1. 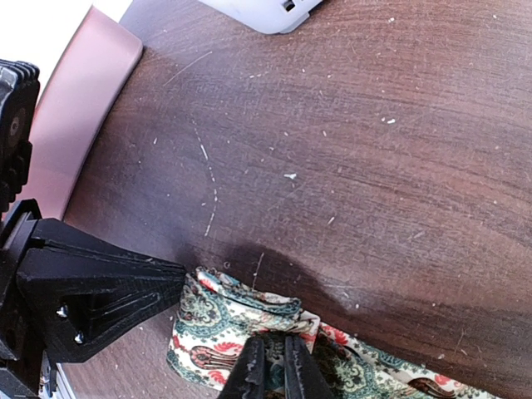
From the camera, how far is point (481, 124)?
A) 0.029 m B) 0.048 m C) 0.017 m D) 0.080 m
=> D
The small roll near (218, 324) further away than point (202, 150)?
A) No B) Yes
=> A
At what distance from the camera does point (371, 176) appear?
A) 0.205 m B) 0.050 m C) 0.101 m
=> C
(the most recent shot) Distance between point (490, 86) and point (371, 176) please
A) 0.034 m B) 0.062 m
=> B
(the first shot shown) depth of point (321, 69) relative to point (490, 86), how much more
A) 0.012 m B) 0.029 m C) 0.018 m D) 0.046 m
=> D
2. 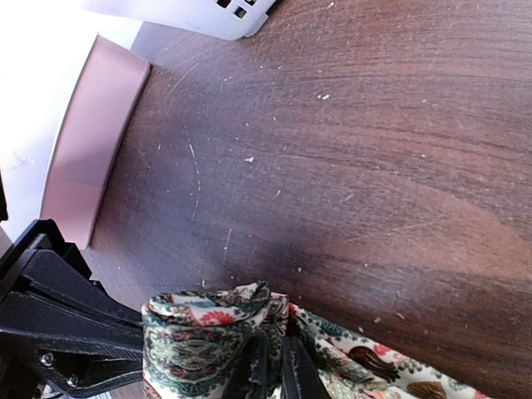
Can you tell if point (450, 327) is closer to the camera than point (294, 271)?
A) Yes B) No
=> A
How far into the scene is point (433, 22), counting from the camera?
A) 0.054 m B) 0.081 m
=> B
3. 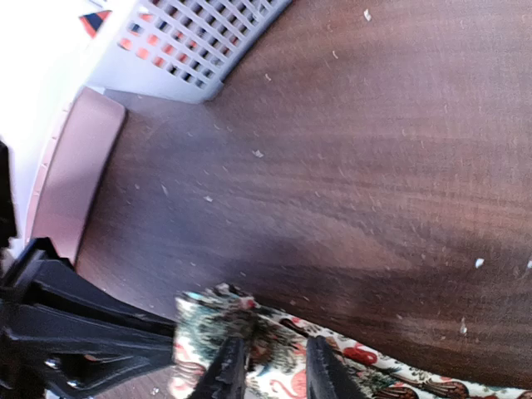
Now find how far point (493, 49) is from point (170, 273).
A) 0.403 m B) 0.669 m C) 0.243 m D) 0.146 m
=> C
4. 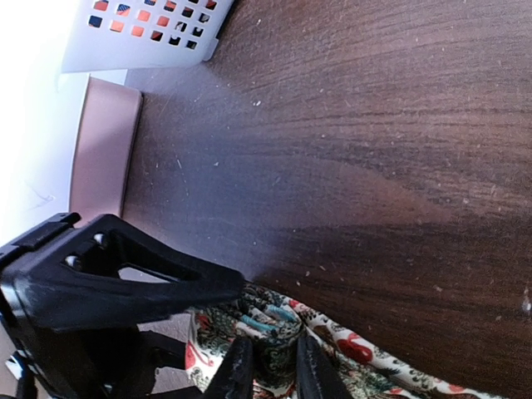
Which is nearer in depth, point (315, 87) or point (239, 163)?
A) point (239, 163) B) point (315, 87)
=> B
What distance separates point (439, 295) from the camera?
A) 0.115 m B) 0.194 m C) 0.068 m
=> C
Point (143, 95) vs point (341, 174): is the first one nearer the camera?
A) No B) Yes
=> A
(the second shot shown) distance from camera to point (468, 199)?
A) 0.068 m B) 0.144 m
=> A
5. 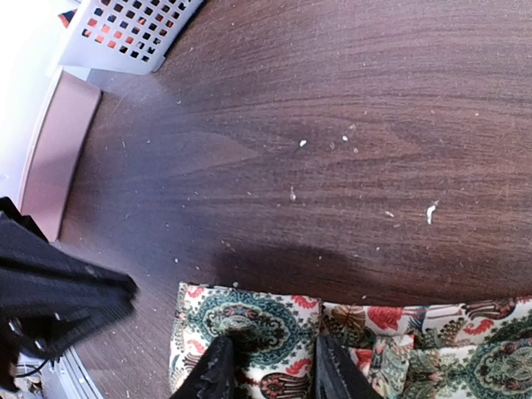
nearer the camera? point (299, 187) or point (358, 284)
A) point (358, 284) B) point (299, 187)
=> A
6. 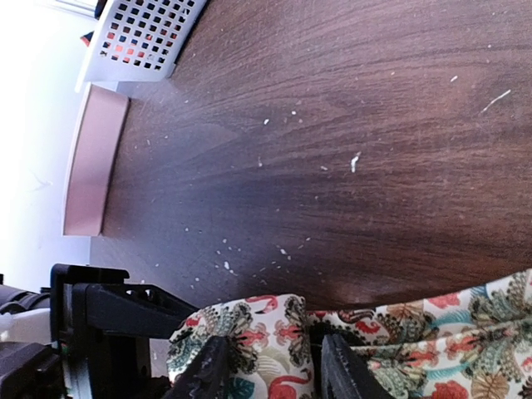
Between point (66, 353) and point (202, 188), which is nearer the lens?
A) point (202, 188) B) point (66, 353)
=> B
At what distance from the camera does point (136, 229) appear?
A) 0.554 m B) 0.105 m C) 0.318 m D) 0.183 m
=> C
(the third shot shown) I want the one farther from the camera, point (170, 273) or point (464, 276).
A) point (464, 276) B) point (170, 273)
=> B
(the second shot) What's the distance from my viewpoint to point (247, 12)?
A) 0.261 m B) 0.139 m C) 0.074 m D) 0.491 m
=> B
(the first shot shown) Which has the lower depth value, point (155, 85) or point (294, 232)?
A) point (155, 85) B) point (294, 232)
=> B
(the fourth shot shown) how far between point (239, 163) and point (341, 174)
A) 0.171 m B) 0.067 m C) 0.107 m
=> B
